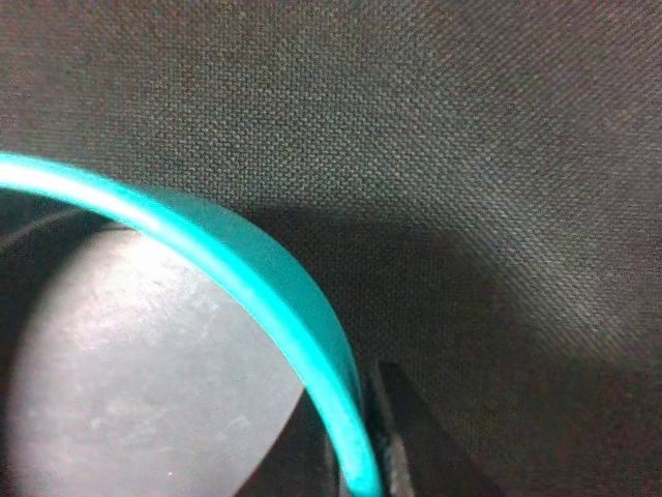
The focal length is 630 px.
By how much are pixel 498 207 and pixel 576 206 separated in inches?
0.96

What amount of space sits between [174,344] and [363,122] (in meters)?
0.090

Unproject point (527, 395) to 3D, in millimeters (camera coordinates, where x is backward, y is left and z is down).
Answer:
(-204, -62, 47)

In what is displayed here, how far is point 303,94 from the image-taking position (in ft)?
0.627

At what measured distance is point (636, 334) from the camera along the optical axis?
0.203 m

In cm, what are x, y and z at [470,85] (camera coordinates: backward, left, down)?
(-19.3, -4.2, -5.0)

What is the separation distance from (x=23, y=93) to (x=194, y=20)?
2.17 inches

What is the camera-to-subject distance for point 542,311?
0.662 feet

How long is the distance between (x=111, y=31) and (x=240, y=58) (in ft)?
0.125

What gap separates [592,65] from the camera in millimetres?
193

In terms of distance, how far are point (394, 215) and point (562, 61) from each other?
69 millimetres

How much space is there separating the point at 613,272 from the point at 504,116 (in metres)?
0.061

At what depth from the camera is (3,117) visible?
188mm

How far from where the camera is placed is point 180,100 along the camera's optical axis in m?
0.190

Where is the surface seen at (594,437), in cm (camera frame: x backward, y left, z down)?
(-20.6, -8.5, 6.1)

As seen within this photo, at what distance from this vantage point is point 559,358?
203mm

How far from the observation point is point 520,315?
0.201m

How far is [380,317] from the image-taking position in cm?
20.0
